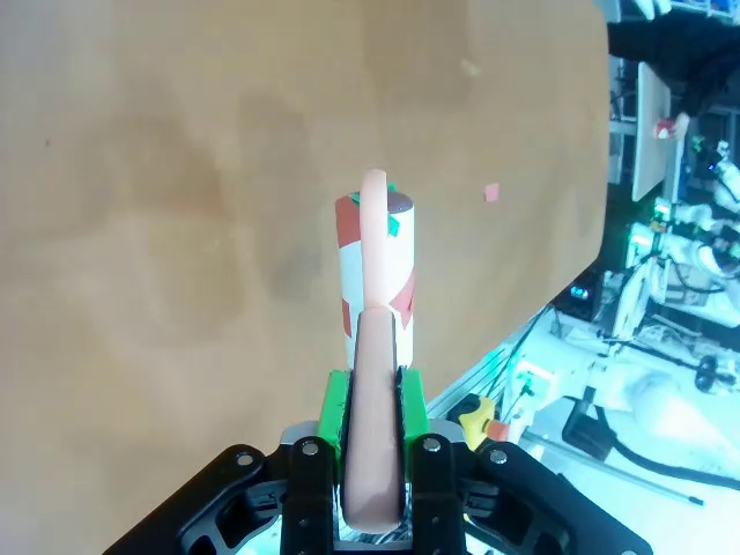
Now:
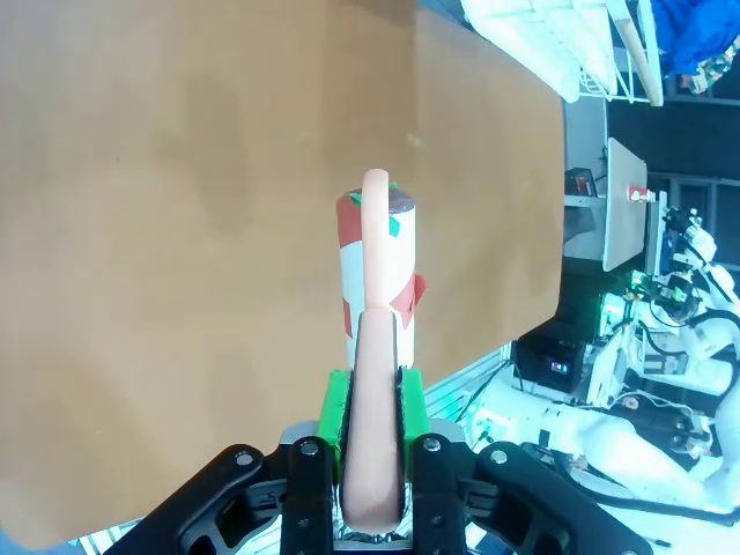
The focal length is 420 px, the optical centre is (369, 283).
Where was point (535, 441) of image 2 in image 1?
[580, 396]
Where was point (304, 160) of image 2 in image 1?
[335, 99]
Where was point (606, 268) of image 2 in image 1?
[635, 198]
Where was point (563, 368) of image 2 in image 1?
[584, 293]
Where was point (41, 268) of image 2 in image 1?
out of view
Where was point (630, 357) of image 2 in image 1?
[652, 286]
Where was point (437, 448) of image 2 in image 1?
on the gripper
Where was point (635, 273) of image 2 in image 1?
[657, 200]
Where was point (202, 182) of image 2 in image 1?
[187, 149]
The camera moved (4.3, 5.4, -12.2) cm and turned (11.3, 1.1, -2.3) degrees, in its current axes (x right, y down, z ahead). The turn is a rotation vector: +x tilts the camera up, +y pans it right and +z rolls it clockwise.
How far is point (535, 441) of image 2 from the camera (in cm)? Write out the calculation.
In image 1: (580, 396)
Lens distortion: too large to triangulate
Depth by eye ≈ 87.7 cm
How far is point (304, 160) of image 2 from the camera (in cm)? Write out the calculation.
In image 1: (335, 99)
Lens distortion: too large to triangulate
Depth by eye ≈ 43.3 cm
